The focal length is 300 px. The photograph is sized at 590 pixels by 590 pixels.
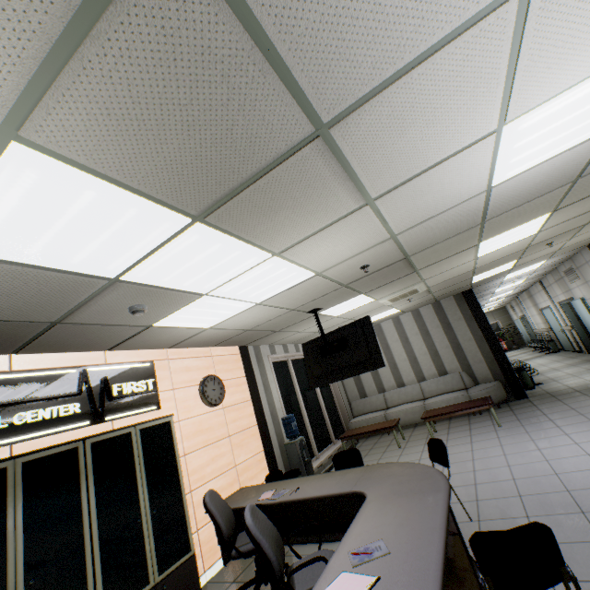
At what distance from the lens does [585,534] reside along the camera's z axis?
9.07 ft

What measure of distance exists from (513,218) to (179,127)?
4439 mm

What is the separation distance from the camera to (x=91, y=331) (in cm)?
332

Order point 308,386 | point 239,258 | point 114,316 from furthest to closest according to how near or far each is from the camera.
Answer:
point 308,386 → point 114,316 → point 239,258

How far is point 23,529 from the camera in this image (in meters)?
2.46

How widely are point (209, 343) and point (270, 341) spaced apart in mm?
1991

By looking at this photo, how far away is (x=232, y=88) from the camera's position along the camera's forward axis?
4.21ft

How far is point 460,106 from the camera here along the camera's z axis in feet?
5.86

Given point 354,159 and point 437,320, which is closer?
point 354,159

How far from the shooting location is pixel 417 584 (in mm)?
1729

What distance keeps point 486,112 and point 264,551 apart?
140 inches

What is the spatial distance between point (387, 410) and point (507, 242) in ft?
20.0

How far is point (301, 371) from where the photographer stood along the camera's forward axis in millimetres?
8906

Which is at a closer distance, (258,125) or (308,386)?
(258,125)

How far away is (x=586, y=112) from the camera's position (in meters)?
2.23

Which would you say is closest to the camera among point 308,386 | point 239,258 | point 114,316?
point 239,258

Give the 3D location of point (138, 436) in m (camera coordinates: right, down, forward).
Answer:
(-1.86, 1.69, 3.52)

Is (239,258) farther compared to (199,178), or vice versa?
(239,258)

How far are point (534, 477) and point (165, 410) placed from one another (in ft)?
17.4

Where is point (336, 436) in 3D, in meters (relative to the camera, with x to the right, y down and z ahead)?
(1.26, 4.35, 9.07)

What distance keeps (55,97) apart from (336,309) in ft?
17.6

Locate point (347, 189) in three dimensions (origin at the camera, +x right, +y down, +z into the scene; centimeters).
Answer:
(40, -80, 224)

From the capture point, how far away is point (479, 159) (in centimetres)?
239
